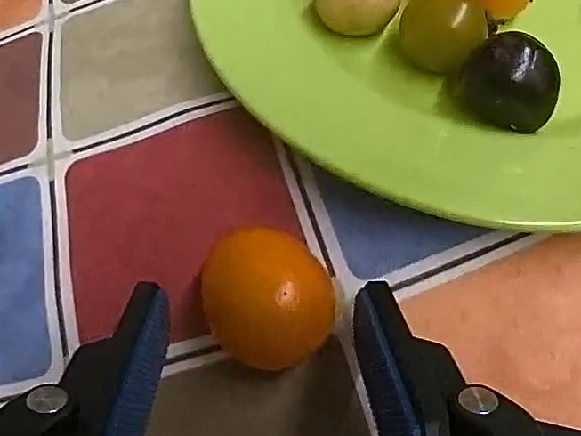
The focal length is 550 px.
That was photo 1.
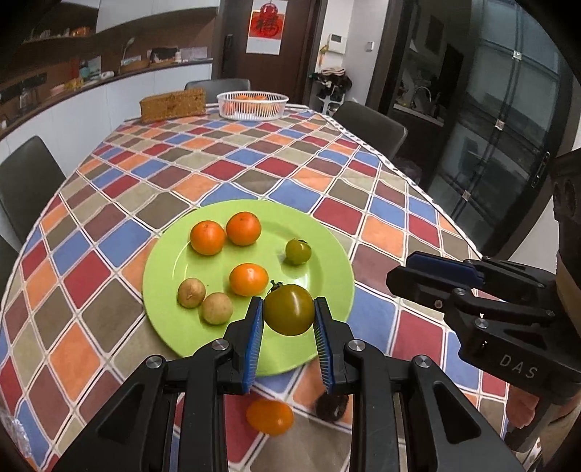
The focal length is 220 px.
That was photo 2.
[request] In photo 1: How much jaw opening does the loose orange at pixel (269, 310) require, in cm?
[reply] About 2.9 centimetres across.
